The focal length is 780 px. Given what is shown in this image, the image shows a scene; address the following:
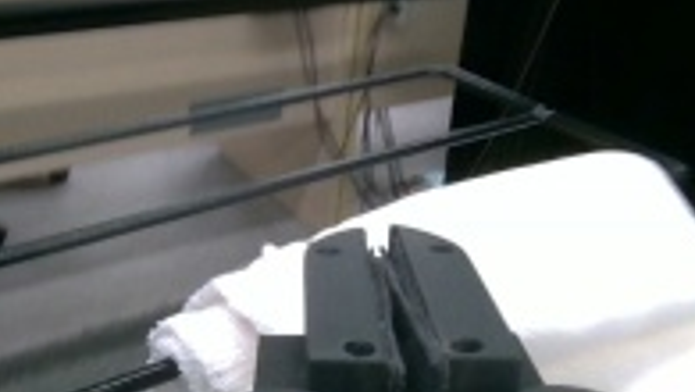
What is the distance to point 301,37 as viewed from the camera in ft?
5.147

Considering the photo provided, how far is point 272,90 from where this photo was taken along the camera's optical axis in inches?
63.02

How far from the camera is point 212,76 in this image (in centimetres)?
150.9

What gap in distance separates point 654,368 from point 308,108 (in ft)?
4.945

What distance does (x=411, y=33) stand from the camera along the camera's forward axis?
5.543 ft

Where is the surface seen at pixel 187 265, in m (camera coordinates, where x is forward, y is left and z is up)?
(1.728, 0.365, -0.158)

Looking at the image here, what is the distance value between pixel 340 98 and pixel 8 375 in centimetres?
86.0

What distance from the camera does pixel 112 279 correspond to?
5.426 ft

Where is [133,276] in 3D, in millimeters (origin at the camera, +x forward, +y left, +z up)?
(1671, 473, -177)

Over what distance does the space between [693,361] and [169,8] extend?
0.976 meters

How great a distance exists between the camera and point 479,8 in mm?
1470

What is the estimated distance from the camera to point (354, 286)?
0.095 m

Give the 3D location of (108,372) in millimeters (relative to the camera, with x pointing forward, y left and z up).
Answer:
(1396, 446, -329)

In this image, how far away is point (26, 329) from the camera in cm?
147.7

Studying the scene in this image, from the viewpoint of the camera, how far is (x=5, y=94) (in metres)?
1.294

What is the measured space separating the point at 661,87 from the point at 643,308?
1483mm
